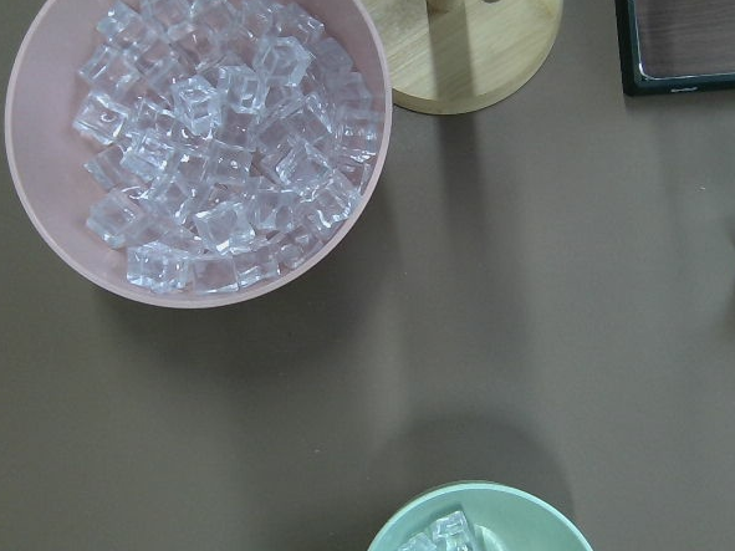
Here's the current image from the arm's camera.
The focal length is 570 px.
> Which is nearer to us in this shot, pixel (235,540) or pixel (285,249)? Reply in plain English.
Between pixel (235,540) and pixel (285,249), the lens is nearest to pixel (285,249).
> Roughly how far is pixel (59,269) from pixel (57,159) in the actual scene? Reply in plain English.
Pixel (57,159) lies at a distance from pixel (59,269) of about 96 mm.
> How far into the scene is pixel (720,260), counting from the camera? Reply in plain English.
The picture puts pixel (720,260) at a depth of 362 mm.
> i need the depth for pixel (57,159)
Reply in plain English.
Seen from the camera, pixel (57,159) lies at a depth of 323 mm.
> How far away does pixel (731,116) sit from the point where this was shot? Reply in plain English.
From the lens, pixel (731,116) is about 367 mm away.
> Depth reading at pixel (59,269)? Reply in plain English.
The z-distance from the camera to pixel (59,269) is 388 mm.
